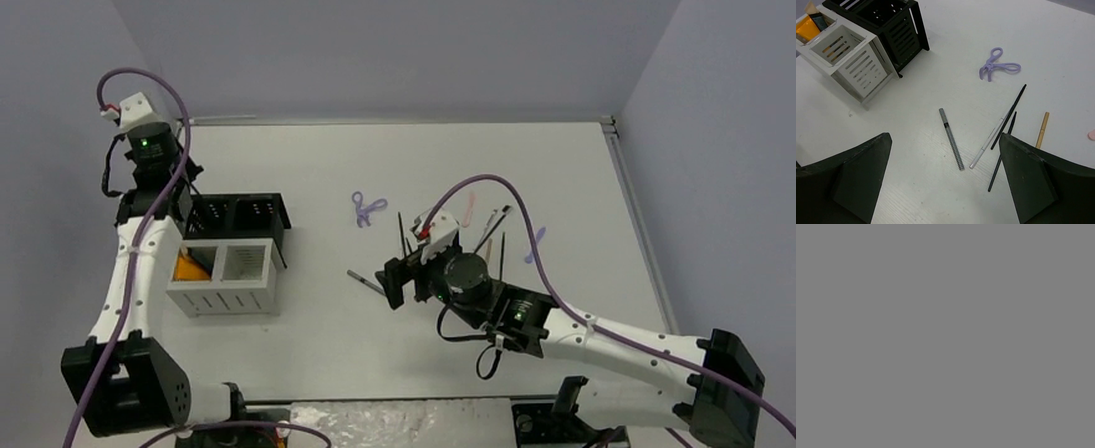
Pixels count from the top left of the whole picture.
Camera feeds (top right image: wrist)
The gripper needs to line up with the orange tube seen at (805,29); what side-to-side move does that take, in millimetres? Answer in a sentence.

The side offset from the fingertips to the orange tube seen at (805,29) works out to 284 mm to the left.

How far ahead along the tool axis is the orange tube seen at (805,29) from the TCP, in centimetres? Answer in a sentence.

Along the tool axis, the orange tube seen at (805,29) sits beyond the tool tip by 28.6 cm.

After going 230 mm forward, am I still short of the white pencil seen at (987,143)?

No.

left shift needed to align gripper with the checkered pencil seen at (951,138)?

No.

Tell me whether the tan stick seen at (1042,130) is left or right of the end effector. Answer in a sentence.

For alignment with the tan stick seen at (1042,130), the direction of travel is right.

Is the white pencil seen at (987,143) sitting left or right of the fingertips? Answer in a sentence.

From the hand's current position, the white pencil seen at (987,143) is to the right.

